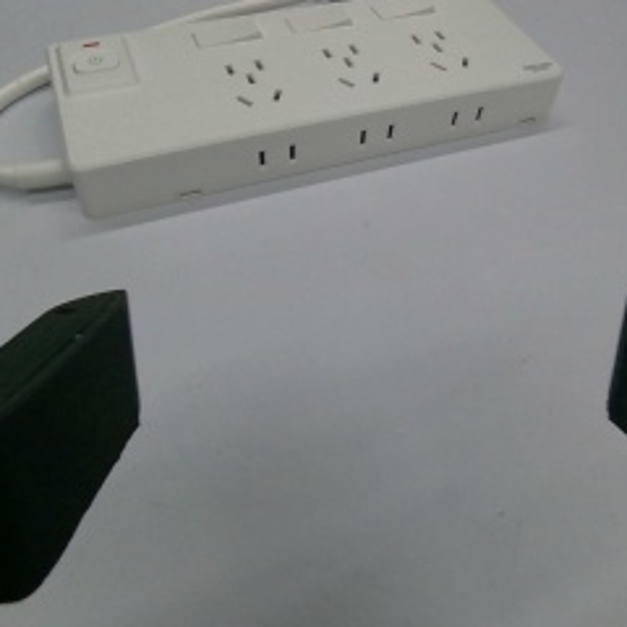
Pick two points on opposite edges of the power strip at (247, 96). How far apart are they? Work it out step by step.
True size ≈ 20.8 cm
Opposite edges: (63, 134), (530, 40)
Size in the image = √((530 − 63)² + (134 − 40)²) = 476 px
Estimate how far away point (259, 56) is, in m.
0.244
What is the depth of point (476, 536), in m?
0.157
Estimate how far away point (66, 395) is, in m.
0.077
